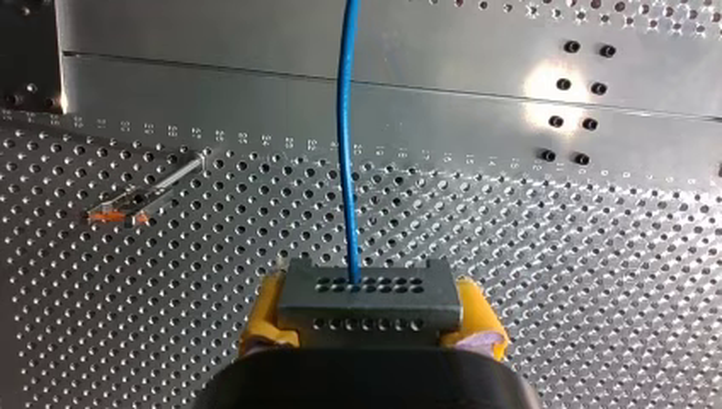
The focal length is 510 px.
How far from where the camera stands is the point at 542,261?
48.3cm

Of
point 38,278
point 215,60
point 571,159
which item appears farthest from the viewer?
point 38,278

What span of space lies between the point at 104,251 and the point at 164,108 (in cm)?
14.8

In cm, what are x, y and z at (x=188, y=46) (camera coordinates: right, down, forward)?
(-14.3, -14.0, 42.1)

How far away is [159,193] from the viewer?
0.346 metres

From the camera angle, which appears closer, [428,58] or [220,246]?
[428,58]

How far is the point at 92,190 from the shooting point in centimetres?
45.8

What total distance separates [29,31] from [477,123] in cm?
37.4

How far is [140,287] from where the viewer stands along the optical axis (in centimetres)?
48.7

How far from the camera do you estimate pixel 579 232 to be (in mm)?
475

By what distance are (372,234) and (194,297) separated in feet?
0.591

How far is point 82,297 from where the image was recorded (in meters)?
0.490

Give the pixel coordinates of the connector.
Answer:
(366, 295)

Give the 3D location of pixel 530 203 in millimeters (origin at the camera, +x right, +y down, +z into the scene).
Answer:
(152, -14, 465)

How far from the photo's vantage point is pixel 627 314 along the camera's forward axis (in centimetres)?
50.1

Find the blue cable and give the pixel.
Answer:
[344,154]

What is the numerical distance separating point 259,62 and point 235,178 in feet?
0.334

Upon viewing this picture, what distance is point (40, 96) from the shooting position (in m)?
0.427

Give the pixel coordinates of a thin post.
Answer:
[157,188]

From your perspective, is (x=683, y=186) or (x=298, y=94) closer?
(x=298, y=94)
